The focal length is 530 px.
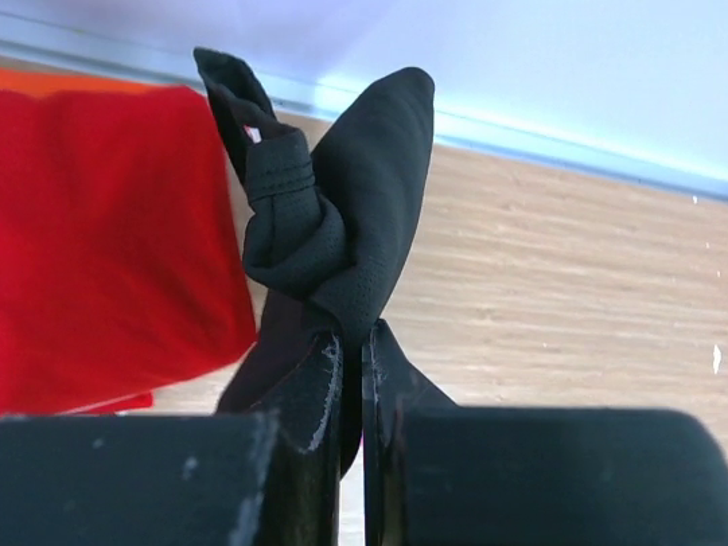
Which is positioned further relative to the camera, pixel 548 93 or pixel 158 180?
pixel 548 93

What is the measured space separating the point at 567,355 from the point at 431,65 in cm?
32.0

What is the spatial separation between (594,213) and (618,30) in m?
0.238

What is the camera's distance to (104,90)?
33.6 centimetres

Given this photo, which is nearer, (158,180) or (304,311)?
(304,311)

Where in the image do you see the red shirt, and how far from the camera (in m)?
(74, 242), 0.296 m

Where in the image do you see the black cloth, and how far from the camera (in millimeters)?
(343, 215), 153 millimeters

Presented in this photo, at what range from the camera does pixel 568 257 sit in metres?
0.556

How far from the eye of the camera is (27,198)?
0.289 meters

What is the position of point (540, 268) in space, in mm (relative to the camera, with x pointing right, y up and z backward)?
(182, 5, -544)

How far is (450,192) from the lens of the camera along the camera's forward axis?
519 mm

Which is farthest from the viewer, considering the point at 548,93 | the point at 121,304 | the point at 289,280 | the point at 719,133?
the point at 719,133

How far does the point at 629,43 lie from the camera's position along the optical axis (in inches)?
15.21

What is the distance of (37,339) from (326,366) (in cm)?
25.1

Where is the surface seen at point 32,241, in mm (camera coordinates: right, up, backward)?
(-180, 17, -286)

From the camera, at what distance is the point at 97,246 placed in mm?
302

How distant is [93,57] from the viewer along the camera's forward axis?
0.438m

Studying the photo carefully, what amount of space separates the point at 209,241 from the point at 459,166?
283 mm

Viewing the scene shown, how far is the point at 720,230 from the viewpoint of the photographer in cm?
63.1
